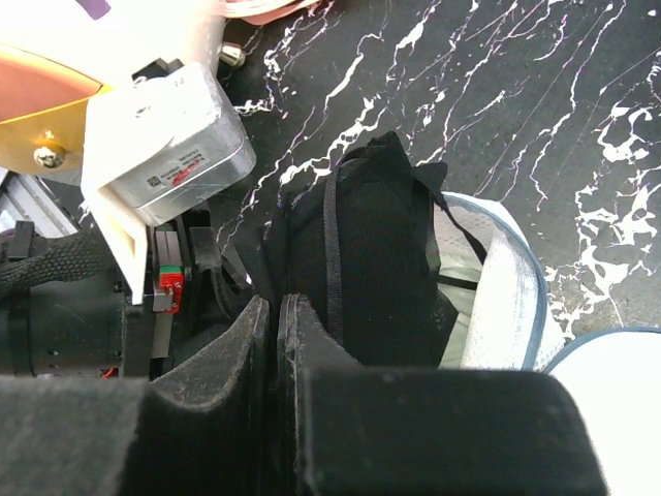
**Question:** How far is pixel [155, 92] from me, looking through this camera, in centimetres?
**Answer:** 13.2 cm or so.

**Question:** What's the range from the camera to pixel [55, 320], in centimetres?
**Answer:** The camera is 16.1 cm from pixel [55, 320].

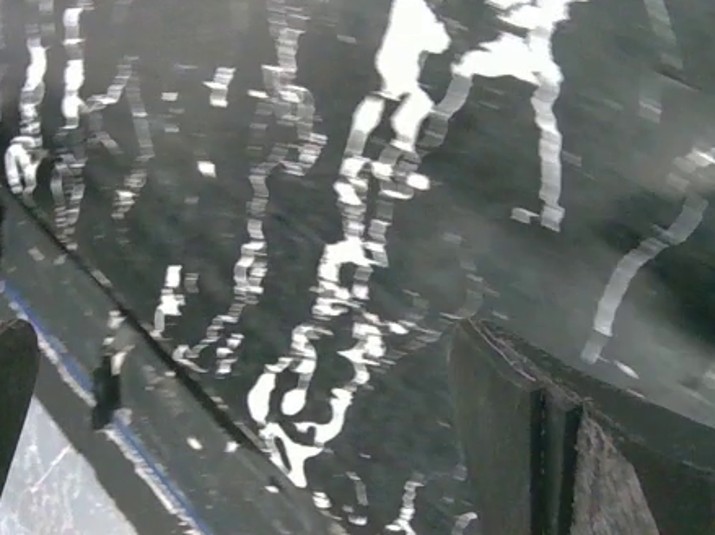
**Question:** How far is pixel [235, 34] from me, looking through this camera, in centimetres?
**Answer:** 25.0 cm or so.

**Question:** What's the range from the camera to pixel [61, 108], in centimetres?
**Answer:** The camera is 33.1 cm from pixel [61, 108].

